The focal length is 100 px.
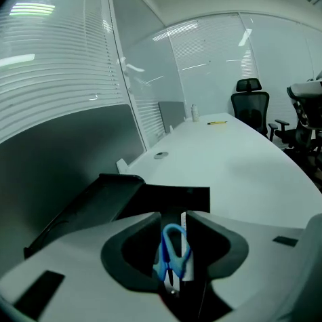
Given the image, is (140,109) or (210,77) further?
(210,77)

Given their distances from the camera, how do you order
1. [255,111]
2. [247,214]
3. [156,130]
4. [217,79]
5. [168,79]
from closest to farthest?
[247,214]
[156,130]
[168,79]
[255,111]
[217,79]

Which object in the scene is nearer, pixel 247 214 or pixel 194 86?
pixel 247 214

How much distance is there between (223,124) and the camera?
0.651 metres

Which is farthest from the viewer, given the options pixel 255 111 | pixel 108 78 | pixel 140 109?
pixel 255 111

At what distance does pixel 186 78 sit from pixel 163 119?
1105 millimetres

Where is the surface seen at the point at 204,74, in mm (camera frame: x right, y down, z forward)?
(581, -1215, 1096)

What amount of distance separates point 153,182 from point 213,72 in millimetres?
1654

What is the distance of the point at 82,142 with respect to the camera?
24.4cm

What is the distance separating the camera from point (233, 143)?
35.3 cm

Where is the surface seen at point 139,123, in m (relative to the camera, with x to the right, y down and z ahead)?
(-0.108, -0.191, 0.497)

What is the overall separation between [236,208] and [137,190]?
0.177 m

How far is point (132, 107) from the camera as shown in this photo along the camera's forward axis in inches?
17.80

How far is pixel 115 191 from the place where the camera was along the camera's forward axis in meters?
0.176

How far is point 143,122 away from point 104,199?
45.2 centimetres

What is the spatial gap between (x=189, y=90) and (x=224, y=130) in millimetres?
1150

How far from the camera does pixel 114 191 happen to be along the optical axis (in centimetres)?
17.8

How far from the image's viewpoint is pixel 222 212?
14.9 cm

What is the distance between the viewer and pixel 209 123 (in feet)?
2.462

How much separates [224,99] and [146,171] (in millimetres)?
1532

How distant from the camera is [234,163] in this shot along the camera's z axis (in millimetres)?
251

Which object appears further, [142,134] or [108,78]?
[142,134]

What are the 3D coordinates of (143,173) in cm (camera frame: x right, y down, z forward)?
(-5.8, 4.2, 34.8)
